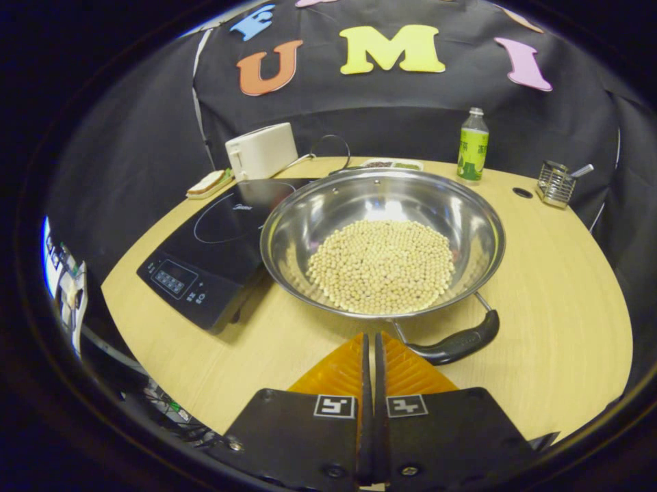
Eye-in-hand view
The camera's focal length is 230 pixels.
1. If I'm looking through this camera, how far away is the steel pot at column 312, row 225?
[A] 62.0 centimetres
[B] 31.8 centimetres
B
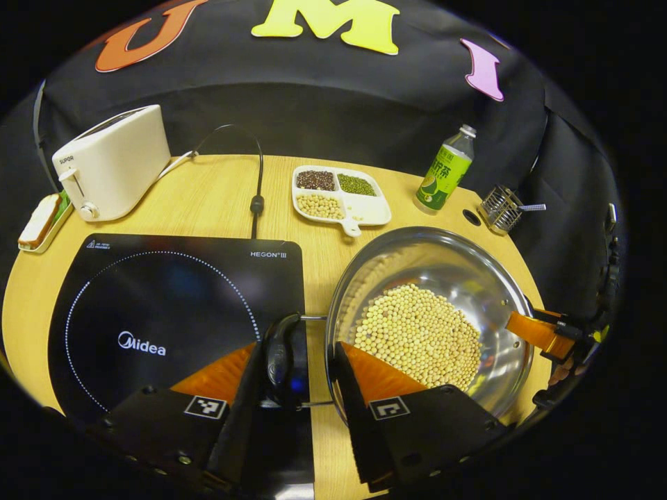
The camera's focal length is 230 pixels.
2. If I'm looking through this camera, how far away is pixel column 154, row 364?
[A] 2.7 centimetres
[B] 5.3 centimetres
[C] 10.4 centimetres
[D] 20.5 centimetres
C
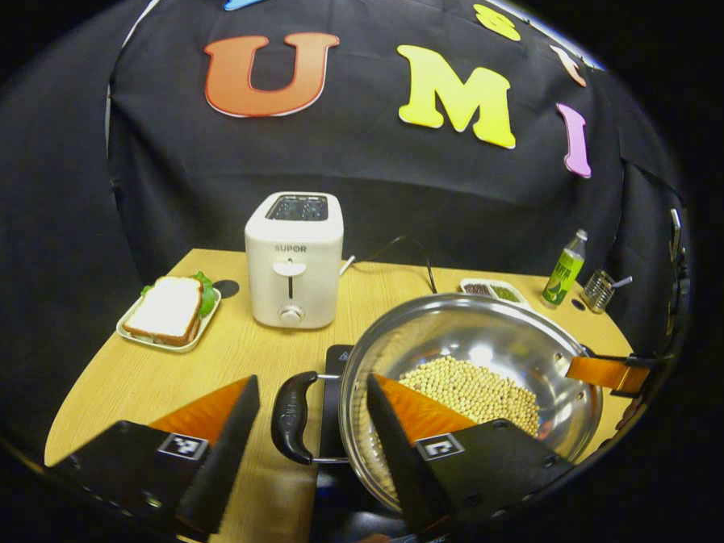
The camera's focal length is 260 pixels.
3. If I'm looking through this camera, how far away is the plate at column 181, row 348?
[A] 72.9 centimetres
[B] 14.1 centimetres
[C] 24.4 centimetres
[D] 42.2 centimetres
C
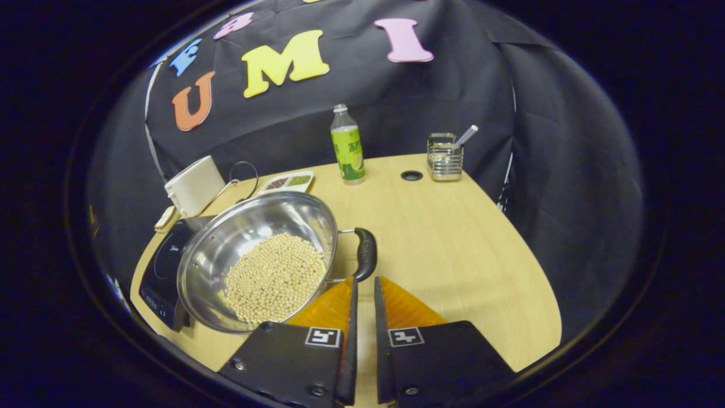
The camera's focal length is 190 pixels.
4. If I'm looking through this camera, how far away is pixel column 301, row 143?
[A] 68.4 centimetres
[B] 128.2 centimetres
A
